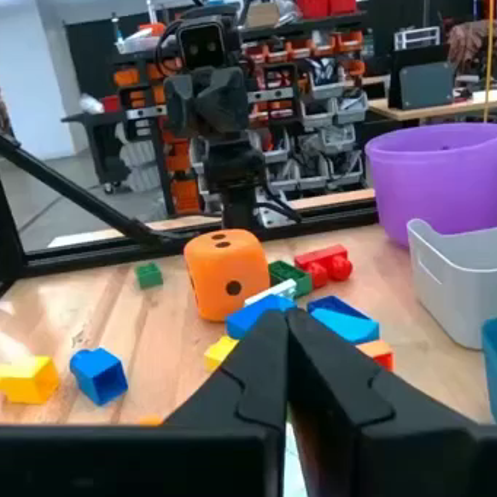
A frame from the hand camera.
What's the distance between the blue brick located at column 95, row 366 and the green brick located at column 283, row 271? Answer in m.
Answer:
0.237 metres
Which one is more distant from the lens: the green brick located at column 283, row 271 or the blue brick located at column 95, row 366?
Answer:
the green brick
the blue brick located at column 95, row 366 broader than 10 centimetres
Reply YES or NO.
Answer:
NO
